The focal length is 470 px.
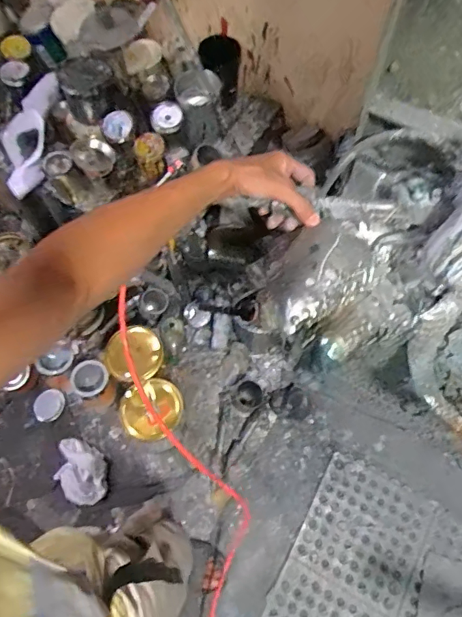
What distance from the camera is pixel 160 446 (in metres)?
1.392

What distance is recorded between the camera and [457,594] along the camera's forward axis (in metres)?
1.249

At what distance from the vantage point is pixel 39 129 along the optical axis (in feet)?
3.717

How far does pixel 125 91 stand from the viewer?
1.078 m

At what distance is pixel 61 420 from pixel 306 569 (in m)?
0.846

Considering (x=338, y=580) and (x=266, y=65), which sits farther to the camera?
(x=338, y=580)

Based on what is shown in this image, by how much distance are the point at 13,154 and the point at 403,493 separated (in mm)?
1385

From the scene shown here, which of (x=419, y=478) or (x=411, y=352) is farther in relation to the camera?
(x=419, y=478)

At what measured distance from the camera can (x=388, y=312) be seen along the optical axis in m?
0.640

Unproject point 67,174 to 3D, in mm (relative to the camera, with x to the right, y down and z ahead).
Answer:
(-375, -308, 1071)

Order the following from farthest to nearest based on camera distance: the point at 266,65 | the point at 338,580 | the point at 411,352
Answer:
the point at 338,580
the point at 266,65
the point at 411,352

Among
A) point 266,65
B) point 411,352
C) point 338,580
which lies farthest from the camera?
point 338,580

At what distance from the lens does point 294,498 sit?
1374 millimetres

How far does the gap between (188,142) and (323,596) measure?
3.989 ft

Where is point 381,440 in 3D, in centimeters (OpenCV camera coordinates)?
(44.5, 38.7, 139.0)

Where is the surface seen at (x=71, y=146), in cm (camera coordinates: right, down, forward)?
(-37.3, -37.8, 108.8)

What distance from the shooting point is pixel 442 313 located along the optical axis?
2.142ft

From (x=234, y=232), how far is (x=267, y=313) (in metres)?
0.786

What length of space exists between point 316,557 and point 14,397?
40.22 inches

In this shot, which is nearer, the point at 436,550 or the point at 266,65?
the point at 266,65

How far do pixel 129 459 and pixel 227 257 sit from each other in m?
0.662

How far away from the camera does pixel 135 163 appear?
3.681 ft

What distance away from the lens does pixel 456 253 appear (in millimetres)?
498
